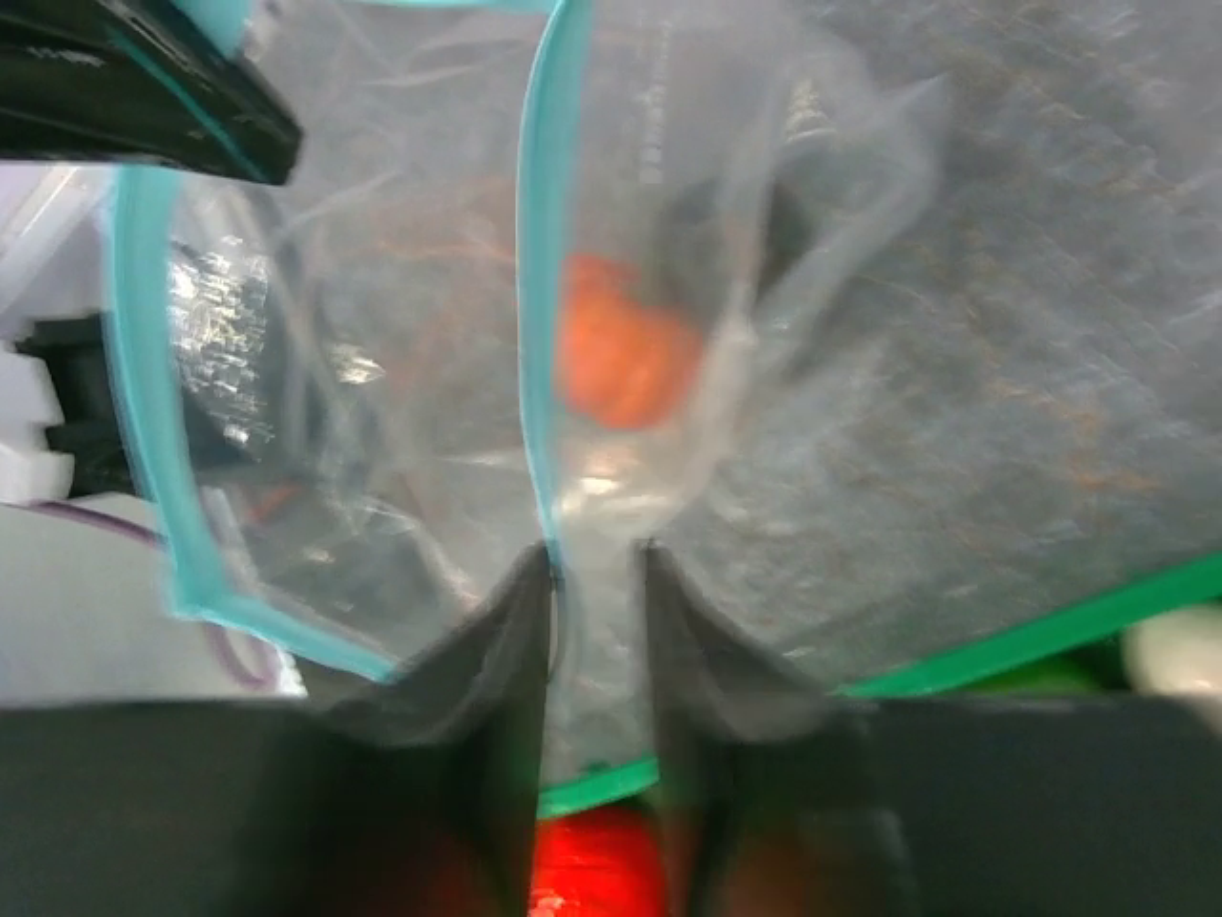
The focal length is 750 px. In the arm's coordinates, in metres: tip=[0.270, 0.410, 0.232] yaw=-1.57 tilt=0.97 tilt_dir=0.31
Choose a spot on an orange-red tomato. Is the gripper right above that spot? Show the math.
Orange-red tomato: at (631, 354)
Going straight down, the gripper lands at: (787, 520)
Error right in the picture ≈ -0.071 m
Error up in the picture ≈ 0.080 m
Picture right, in the arm's axes = (cos(yaw), sin(yaw)) = (cos(-1.57), sin(-1.57)) = (0.001, -1.000)
Picture up, in the arm's axes = (-sin(yaw), cos(yaw)) = (1.000, 0.001)
Move = error right × picture right + error up × picture up = -0.071 × (0.001, -1.000) + 0.080 × (1.000, 0.001) = (0.080, 0.071) m
Target = tip + move = (0.270, 0.410) + (0.080, 0.071) = (0.350, 0.481) m
Length of the move = √(0.080² + 0.071²) = 0.107 m
Lined up (within 0.02 m)? 0.107 ≥ 0.02, so no
